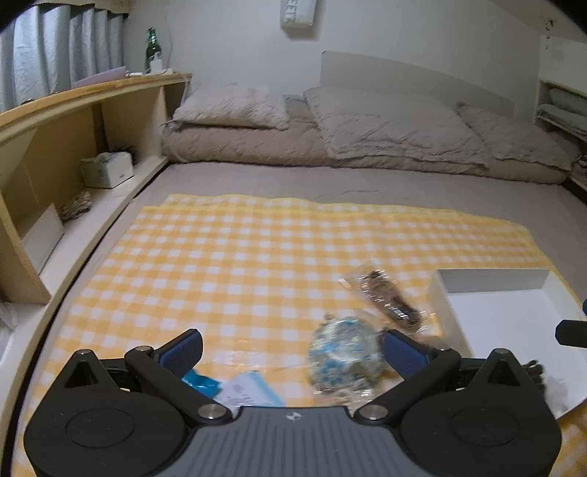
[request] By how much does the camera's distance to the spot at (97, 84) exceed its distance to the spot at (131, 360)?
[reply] roughly 0.266 meters
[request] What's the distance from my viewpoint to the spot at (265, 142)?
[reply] roughly 0.797 meters
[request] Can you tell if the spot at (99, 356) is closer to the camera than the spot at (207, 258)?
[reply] yes
